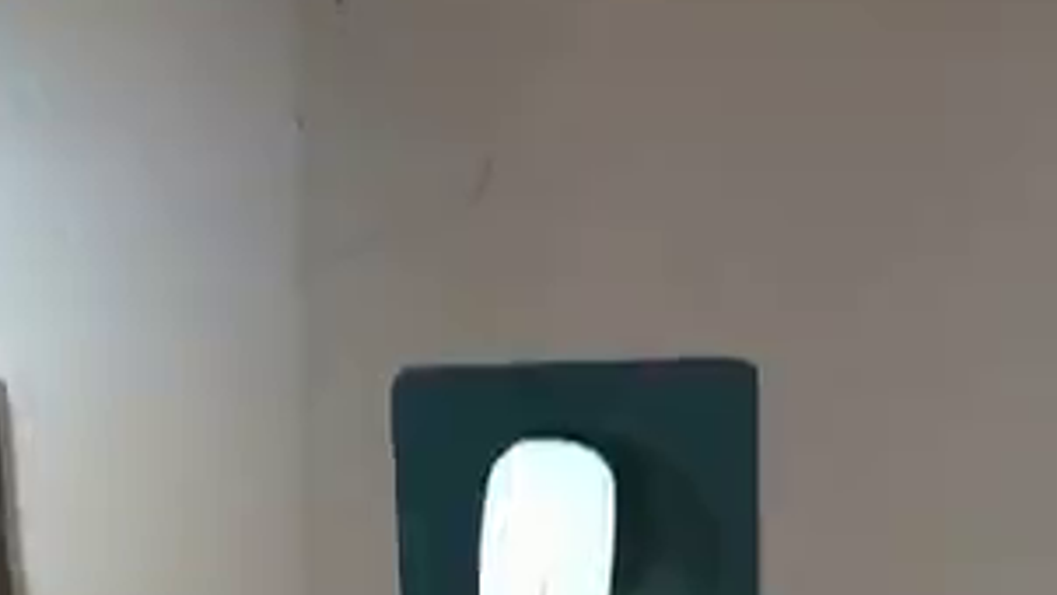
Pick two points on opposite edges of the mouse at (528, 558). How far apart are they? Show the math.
Physical span ~ 5.7 cm
Edges: (479, 557), (609, 562)
Span in the image = sqrt((609 - 479)**2 + (562 - 557)**2) = 130 px
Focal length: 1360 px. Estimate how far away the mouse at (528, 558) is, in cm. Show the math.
Distance = focal length * physical span / span in the image = 1360 * 5.7 / 130 = 59.6 cm
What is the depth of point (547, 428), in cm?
61.0
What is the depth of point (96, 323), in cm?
59.8
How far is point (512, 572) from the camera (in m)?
0.599
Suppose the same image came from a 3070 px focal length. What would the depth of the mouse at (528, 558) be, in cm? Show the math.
Distance = focal length * physical span / span in the image = 3070 * 5.7 / 130 = 134.6 cm
